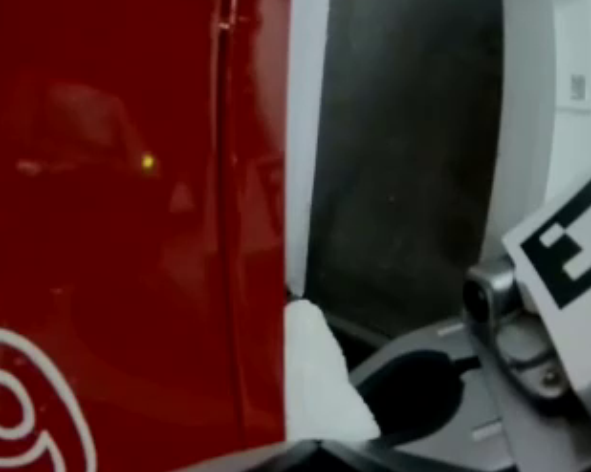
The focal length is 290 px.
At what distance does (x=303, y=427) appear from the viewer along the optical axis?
99 millimetres

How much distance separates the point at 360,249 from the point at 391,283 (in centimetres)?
5.3

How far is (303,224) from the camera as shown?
1.275 ft

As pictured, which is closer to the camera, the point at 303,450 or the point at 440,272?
the point at 303,450

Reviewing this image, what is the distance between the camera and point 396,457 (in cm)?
7.0

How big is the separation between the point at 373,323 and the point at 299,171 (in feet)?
0.70

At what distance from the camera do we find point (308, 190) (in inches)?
14.83

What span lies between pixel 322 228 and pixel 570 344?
0.31 m

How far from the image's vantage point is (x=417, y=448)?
7.8 cm

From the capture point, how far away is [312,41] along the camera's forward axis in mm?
344

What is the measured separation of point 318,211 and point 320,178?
0.04m

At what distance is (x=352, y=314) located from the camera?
0.34 m

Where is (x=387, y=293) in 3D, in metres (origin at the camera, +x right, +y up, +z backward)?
(0.101, -0.061, -0.303)

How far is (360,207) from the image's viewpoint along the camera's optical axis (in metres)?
0.32

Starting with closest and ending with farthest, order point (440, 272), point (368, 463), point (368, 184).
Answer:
point (368, 463) < point (440, 272) < point (368, 184)

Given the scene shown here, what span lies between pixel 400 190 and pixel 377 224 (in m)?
0.04

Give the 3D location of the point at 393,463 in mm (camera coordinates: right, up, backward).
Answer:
(30, -67, -66)

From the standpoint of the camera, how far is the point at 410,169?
0.28 metres

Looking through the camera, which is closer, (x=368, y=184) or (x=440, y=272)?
(x=440, y=272)

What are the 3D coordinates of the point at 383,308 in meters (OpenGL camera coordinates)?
(0.099, -0.080, -0.307)

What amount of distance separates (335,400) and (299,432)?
2.1cm

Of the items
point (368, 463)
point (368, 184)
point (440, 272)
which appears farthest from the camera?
point (368, 184)
